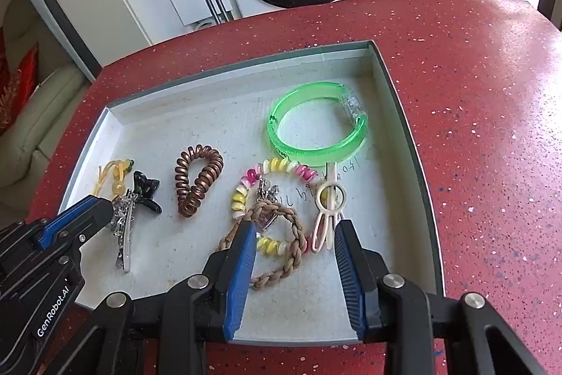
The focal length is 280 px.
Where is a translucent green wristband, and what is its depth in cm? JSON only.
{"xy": [305, 93], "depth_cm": 22.5}
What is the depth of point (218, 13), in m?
0.866
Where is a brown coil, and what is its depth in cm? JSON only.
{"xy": [191, 196], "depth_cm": 17.6}
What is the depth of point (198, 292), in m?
0.072
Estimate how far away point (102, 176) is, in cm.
23.7
